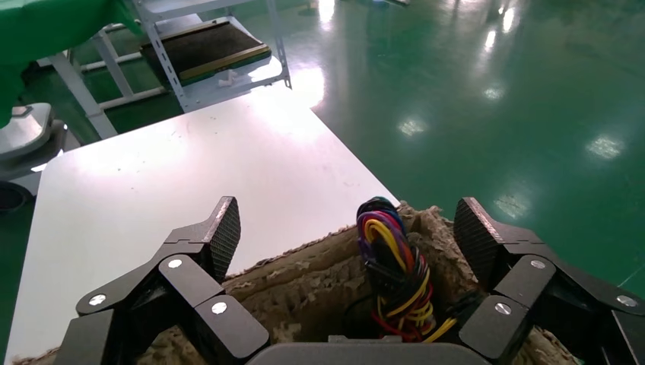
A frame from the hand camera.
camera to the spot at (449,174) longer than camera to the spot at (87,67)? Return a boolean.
False
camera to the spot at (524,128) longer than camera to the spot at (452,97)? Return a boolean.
False
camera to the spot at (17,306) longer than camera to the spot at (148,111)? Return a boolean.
False
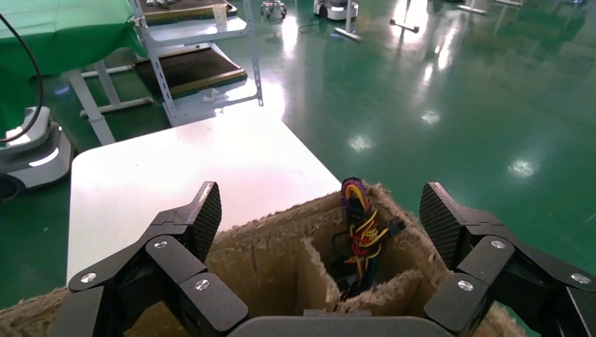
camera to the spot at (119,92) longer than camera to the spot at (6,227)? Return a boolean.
True
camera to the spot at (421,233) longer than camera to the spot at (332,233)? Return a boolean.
False
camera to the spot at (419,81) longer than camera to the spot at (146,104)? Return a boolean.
True
